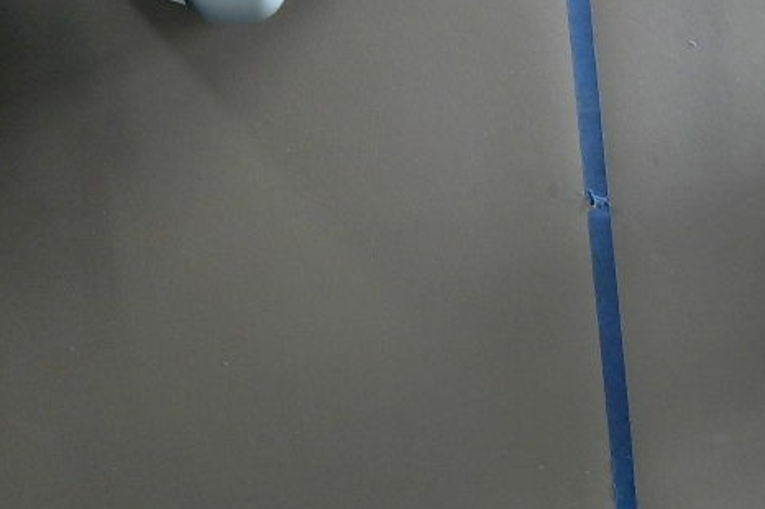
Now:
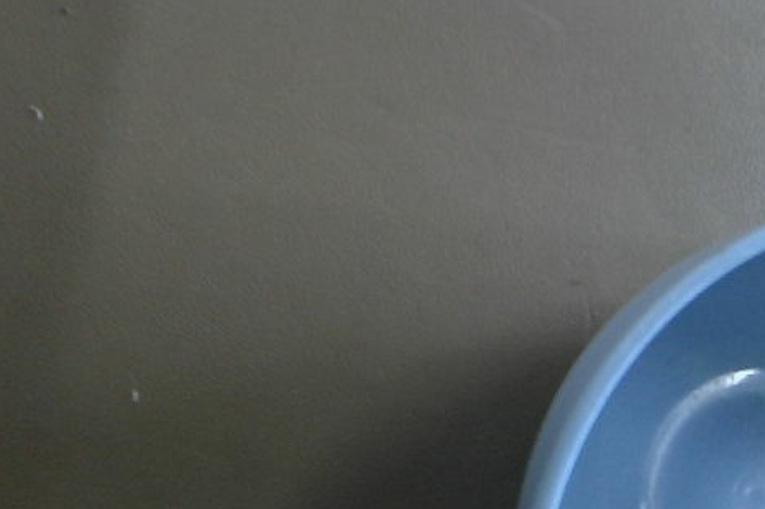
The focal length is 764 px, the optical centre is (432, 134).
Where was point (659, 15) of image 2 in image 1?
out of view
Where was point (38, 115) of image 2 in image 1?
[694, 44]
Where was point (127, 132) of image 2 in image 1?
[737, 42]
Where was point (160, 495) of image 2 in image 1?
out of view
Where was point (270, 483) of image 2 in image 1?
out of view
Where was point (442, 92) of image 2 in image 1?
out of view
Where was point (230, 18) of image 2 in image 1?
out of view
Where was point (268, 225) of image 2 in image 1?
out of view
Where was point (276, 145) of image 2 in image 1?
out of view
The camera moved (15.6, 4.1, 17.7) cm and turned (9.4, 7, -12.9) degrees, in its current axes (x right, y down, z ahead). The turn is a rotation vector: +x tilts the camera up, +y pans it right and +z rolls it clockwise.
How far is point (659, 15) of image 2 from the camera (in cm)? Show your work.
Match in image 1: out of view, so can't triangulate
Estimated depth ≈ 18.3 cm
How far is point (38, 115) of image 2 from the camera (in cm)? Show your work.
Match in image 1: (694, 44)
Lens distortion: small
Without the rotation = (694, 44) rotated by (-9.4, -7, 12.9) degrees = (593, 218)
Shift in x = 593 − 38 = 555 px
Pixels from centre = 593 − 432 = 161 px
Depth = (focal length × move right − pixels from centre × move ahead) ÷ shift = (764 × 15.6 − 161 × 17.7) ÷ 555 = (11918.4 − 2849.7) ÷ 555 = 9068.7 ÷ 555 = 16.3 cm
